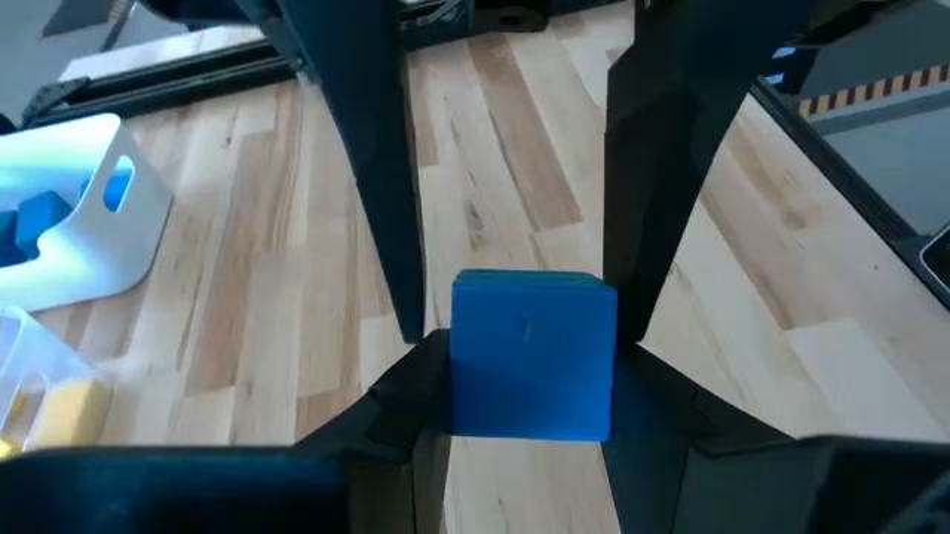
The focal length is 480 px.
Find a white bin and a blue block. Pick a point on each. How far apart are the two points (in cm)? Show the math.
White bin: pixel (97, 246), depth ~ 35.6 cm
Blue block: pixel (532, 333), depth ~ 9.1 cm
Difference in the image plane ~ 29.7 cm
Depth difference = 35.6 - 9.1 = 26.5 cm
Total distance = sqrt(difference in the image plane**2 + depth difference**2) = sqrt(29.7**2 + 26.5**2) = 39.8 cm
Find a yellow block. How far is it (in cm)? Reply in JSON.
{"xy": [70, 417], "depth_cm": 31.0}
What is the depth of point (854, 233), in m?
0.330
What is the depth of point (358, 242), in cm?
39.1
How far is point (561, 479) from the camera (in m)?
0.264
